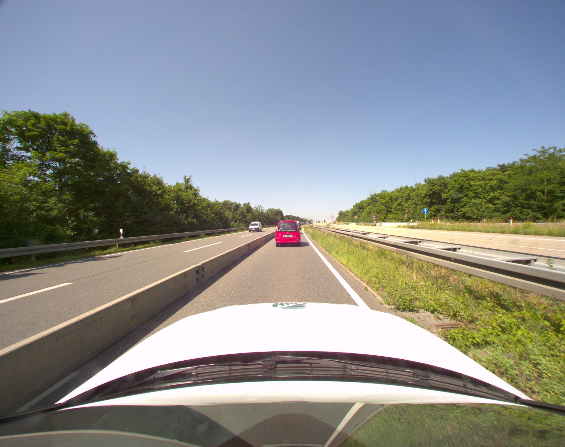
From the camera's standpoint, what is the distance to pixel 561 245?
25.4 feet

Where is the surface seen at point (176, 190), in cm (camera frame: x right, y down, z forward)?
(-1262, -359, 2424)

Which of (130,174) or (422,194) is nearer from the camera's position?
(130,174)

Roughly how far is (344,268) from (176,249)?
10.9m

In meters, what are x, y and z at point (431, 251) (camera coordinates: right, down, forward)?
(2.79, 0.56, 4.05)

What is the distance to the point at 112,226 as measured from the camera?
16.0 metres

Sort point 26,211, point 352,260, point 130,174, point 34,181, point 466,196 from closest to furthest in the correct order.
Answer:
point 352,260 < point 26,211 < point 34,181 < point 130,174 < point 466,196

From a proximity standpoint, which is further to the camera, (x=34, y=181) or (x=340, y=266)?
(x=34, y=181)

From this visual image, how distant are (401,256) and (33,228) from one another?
15.5 metres

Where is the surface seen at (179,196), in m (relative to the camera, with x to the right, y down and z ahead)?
(-12.65, -2.97, 25.11)

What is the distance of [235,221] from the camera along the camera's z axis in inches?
2072

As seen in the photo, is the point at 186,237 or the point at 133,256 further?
the point at 186,237

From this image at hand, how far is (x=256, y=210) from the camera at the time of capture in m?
73.3

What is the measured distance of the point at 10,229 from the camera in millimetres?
9429

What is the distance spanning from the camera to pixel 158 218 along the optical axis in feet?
62.6

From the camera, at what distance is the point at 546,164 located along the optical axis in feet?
89.5

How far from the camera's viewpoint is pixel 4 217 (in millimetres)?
9533

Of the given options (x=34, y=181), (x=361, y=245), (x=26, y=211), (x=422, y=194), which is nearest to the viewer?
(x=361, y=245)

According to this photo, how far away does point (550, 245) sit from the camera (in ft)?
26.1

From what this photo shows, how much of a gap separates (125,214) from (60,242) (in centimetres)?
593

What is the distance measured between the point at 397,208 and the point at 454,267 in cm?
5785

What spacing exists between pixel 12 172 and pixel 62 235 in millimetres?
5007

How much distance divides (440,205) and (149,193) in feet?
157
